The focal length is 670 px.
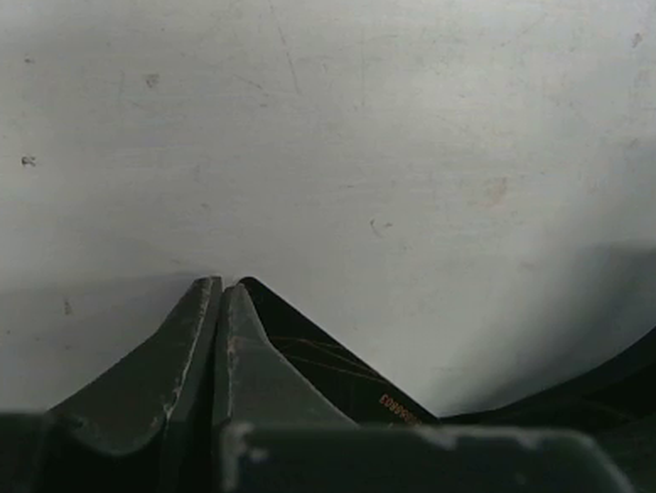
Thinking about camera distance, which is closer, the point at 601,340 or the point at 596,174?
the point at 596,174

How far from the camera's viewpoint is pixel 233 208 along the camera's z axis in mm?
145

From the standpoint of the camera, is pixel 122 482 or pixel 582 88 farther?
pixel 582 88

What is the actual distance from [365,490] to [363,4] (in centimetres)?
12.5

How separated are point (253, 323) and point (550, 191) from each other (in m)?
0.100

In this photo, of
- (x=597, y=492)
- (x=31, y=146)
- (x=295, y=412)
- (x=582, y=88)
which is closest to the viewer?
(x=597, y=492)

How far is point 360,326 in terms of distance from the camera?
6.77 inches

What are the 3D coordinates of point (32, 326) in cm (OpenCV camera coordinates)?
(-6.3, 1.7, 13.5)

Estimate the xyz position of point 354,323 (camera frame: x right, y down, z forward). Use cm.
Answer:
(0.6, 1.9, 17.1)

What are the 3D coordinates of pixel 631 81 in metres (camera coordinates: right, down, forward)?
(0.077, -0.042, 0.179)

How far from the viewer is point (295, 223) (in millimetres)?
153

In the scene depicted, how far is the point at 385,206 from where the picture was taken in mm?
162

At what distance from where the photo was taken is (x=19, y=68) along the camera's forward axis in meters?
0.116

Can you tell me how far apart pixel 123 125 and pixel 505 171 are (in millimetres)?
96

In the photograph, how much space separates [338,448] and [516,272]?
162 millimetres

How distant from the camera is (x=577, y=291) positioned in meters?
0.200

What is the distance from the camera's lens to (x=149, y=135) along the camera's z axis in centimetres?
13.1

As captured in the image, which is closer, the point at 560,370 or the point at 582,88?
the point at 582,88

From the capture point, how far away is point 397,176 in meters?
0.160

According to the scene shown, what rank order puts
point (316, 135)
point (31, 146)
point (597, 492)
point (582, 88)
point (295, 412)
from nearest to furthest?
point (597, 492)
point (295, 412)
point (31, 146)
point (316, 135)
point (582, 88)

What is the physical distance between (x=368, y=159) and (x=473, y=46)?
35mm

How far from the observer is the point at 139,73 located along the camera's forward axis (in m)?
0.126

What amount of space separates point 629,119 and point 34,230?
0.152 m
